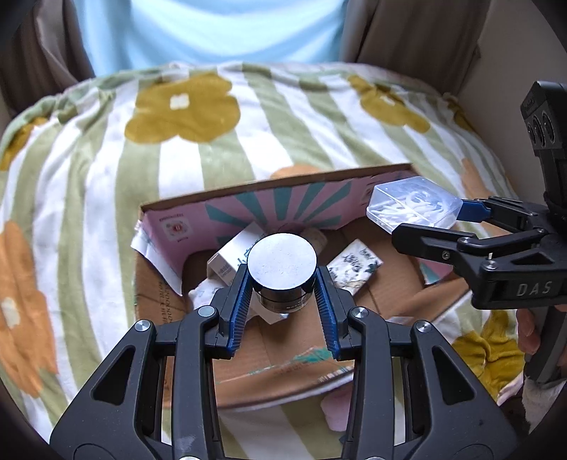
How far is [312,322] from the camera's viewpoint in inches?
8.54

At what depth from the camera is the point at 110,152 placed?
0.869ft

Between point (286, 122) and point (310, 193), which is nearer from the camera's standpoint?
point (310, 193)

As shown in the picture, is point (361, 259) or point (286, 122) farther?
point (286, 122)

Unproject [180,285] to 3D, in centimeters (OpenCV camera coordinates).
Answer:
(-10.5, 7.0, 20.1)

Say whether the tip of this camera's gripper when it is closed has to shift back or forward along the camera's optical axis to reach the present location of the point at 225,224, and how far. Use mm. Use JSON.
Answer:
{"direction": "forward", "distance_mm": 77}

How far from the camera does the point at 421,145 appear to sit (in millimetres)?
408

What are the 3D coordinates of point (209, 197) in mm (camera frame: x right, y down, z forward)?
(-60, -17, 177)

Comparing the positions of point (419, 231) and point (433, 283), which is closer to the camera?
point (419, 231)

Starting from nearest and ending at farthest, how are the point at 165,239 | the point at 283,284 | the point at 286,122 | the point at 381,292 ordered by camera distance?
the point at 283,284, the point at 165,239, the point at 381,292, the point at 286,122

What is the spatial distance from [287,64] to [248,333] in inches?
26.38

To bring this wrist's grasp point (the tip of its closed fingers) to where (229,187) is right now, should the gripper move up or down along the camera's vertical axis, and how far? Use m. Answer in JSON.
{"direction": "up", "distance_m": 0.061}

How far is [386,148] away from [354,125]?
8.1 cm

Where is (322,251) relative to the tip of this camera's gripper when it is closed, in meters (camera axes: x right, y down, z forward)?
(0.050, 0.005, 0.125)

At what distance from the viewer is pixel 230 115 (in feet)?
1.13

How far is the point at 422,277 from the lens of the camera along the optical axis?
248 mm

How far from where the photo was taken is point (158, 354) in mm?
63

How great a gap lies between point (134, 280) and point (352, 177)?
21.4cm

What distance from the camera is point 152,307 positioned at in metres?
0.14

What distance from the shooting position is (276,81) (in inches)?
17.39

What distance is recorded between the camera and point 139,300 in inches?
4.83

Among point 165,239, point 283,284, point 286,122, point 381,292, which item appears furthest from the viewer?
point 286,122

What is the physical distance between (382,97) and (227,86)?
429 millimetres

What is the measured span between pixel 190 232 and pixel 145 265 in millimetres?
61

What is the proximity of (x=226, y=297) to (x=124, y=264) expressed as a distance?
201 millimetres

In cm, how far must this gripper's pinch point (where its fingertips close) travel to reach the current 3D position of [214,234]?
10.9

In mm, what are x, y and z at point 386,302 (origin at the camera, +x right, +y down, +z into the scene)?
(130, 104, 232)
